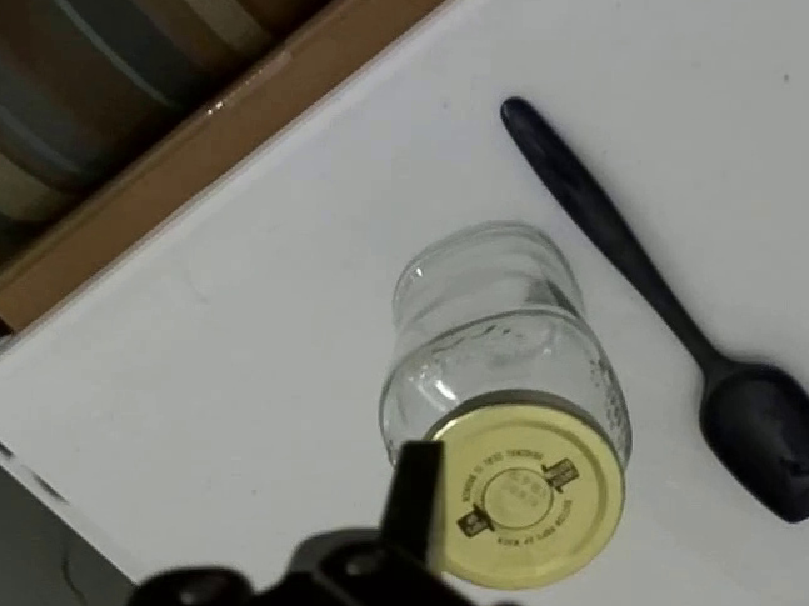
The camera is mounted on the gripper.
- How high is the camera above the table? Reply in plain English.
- The camera is at 40.9cm.
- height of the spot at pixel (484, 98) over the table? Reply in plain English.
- It's 0.0cm up.
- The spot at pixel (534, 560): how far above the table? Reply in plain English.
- Its height is 17.6cm.
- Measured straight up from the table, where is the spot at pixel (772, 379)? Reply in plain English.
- Its height is 1.7cm.
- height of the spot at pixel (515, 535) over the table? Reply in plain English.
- Its height is 17.5cm.
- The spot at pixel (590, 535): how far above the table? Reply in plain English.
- It's 17.7cm up.
